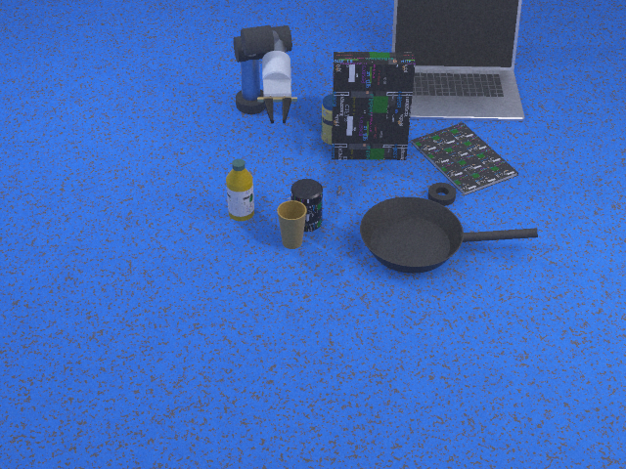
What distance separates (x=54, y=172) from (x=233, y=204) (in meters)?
0.504

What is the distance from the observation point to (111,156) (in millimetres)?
2478

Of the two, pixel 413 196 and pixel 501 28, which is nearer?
pixel 413 196

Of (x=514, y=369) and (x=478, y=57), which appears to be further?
(x=478, y=57)

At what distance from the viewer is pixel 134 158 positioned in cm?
247.3

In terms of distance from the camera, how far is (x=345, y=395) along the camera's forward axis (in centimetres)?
191.9

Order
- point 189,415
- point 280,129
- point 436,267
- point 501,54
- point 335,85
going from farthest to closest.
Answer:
point 501,54 → point 280,129 → point 335,85 → point 436,267 → point 189,415

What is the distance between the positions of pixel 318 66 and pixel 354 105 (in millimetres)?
477

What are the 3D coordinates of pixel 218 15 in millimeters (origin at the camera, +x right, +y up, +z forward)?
(-297, 691, 3007)

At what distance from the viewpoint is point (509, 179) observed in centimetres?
242.2

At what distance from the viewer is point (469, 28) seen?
8.896 feet

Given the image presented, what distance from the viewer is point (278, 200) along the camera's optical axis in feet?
7.726

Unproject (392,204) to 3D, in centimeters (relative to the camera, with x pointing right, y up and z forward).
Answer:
(19.2, 7.2, 229.6)

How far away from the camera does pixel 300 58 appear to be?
9.280ft

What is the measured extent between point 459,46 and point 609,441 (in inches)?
51.38

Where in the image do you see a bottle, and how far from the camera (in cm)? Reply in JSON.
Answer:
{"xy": [240, 191], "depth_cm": 223.6}

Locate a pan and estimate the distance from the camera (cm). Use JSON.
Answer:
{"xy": [421, 234], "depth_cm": 226.4}

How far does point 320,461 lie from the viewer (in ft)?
5.918

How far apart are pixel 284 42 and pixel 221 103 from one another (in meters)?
0.319
